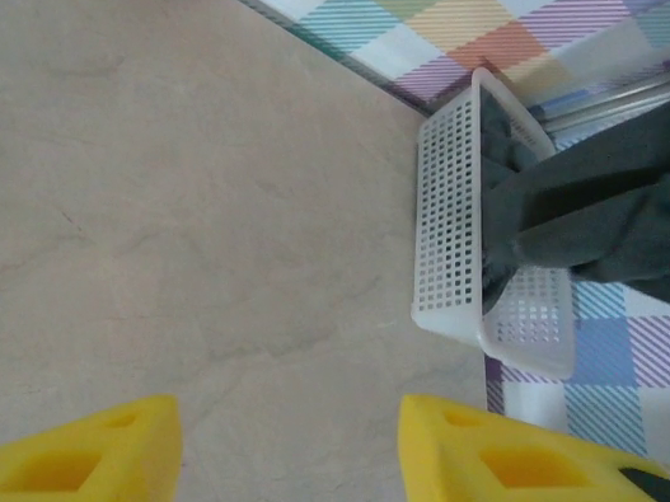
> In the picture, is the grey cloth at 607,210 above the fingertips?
Yes.
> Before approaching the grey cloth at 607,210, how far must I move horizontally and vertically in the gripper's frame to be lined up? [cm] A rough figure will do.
It's 26 cm to the right and 9 cm down in the gripper's frame.
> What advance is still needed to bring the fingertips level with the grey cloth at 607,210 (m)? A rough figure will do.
Looks like 0.30 m.
